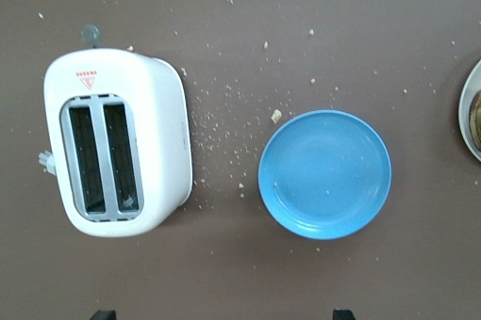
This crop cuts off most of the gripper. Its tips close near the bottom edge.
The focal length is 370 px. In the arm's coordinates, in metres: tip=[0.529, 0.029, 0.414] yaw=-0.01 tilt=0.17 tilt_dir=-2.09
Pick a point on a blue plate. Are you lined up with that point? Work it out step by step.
Blue plate: at (324, 167)
Spot straight below the gripper: (264, 159)
Offset right in the image ≈ 0.092 m
Offset up in the image ≈ -0.016 m
Image right, in the arm's axes = (cos(yaw), sin(yaw)) = (cos(-0.01), sin(-0.01)) = (1.000, -0.010)
Image up, in the arm's axes = (-sin(yaw), cos(yaw)) = (0.010, 1.000)
Move = offset right × image right + offset up × image up = 0.092 × (1.000, -0.010) + (-0.016) × (0.010, 1.000) = (0.092, -0.017) m
Target = tip + move = (0.529, 0.029) + (0.092, -0.017) = (0.621, 0.012) m
Length of the move = √(0.092² + (-0.017)²) = 0.094 m
Lined up (within 0.02 m)? 0.094 ≥ 0.02, so no
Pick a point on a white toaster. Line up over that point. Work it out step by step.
White toaster: at (119, 159)
Spot straight below the gripper: (264, 159)
Offset right in the image ≈ -0.172 m
Offset up in the image ≈ 0.022 m
Image right, in the arm's axes = (cos(yaw), sin(yaw)) = (cos(-0.01), sin(-0.01)) = (1.000, -0.010)
Image up, in the arm's axes = (-sin(yaw), cos(yaw)) = (0.010, 1.000)
Move = offset right × image right + offset up × image up = -0.172 × (1.000, -0.010) + 0.022 × (0.010, 1.000) = (-0.172, 0.024) m
Target = tip + move = (0.529, 0.029) + (-0.172, 0.024) = (0.357, 0.053) m
Length of the move = √((-0.172)² + 0.024²) = 0.174 m
Lined up before moving (within 0.02 m)? 0.174 ≥ 0.02, so no
